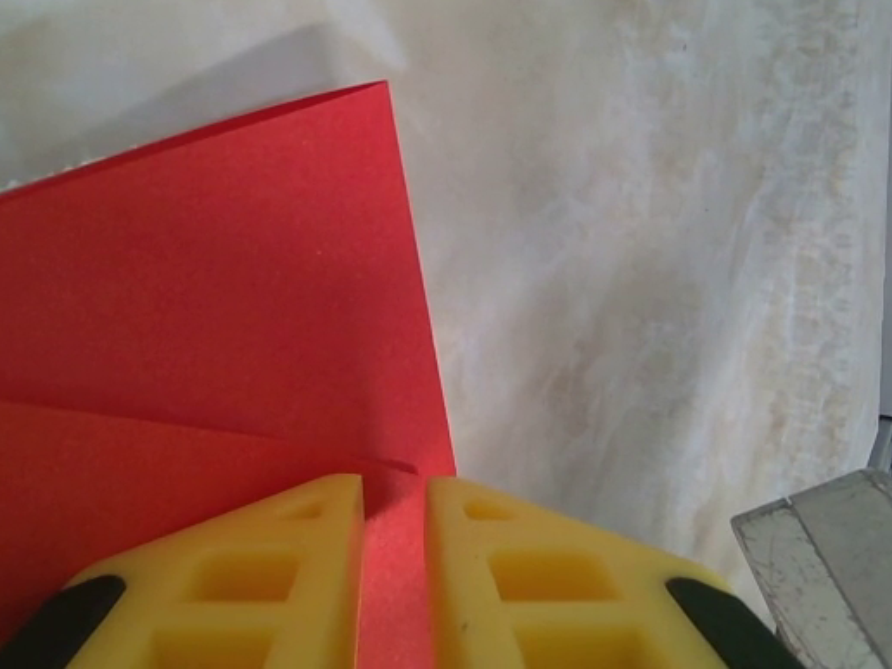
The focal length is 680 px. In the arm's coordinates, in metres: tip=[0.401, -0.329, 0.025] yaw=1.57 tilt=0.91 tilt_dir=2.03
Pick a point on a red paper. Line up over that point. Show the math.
Red paper: pixel (220, 275)
Going straight down, the gripper lands at: (363, 495)
Gap right in the picture ≈ -0.023 m
Gap up in the picture ≈ 0.034 m
Picture right, in the arm's axes = (cos(yaw), sin(yaw)) = (cos(1.57), sin(1.57)) = (0.001, 1.000)
Picture up, in the arm's axes = (-sin(yaw), cos(yaw)) = (-1.000, 0.001)
Move = gap right * picture right + gap up * picture up = -0.023 * (0.001, 1.000) + 0.034 * (-1.000, 0.001) = (-0.034, -0.023) m
Goal = tip + move = (0.401, -0.329) + (-0.034, -0.023) = (0.367, -0.352) m
Distance to move = sqrt((-0.034)^2 + (-0.023)^2) = 0.041 m
Lined up already (within 0.02 m)? 0.041 >= 0.02, so no
